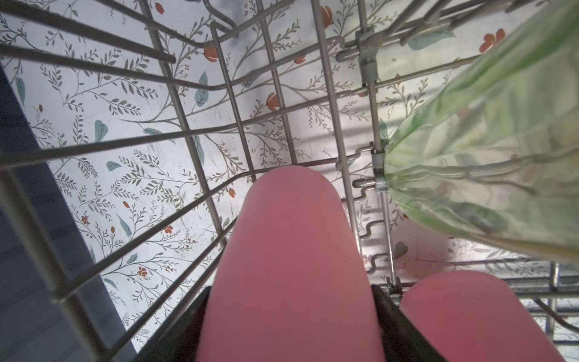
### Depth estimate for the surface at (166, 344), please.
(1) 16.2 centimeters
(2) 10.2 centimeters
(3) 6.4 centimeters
3

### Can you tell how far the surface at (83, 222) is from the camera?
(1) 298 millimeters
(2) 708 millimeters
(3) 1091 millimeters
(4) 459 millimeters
1

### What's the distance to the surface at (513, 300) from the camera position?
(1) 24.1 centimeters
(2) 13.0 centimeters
2

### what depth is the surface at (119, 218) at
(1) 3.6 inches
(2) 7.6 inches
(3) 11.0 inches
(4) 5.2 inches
3

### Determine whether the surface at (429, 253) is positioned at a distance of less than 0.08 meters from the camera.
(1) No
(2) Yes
1

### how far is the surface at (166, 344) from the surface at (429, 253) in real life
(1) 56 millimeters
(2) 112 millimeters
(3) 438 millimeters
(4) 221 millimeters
4

